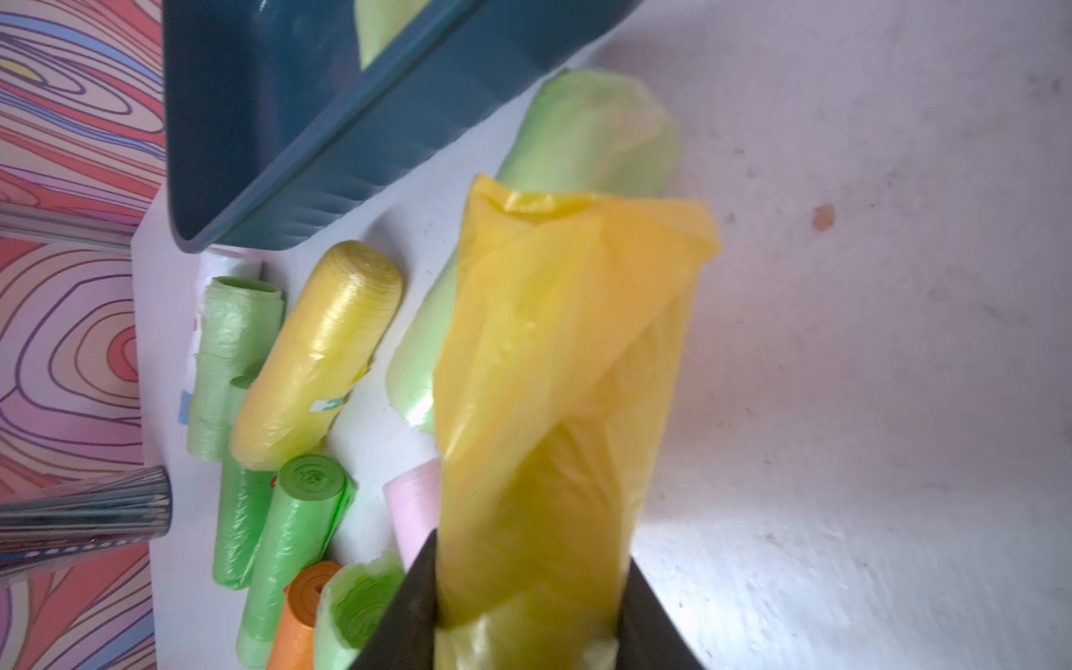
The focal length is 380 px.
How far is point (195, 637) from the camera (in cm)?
41.8
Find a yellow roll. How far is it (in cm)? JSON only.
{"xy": [348, 303], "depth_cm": 20.9}
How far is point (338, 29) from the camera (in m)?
0.277
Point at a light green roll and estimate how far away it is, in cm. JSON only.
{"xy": [359, 592], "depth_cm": 20.1}
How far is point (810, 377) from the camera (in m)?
0.123
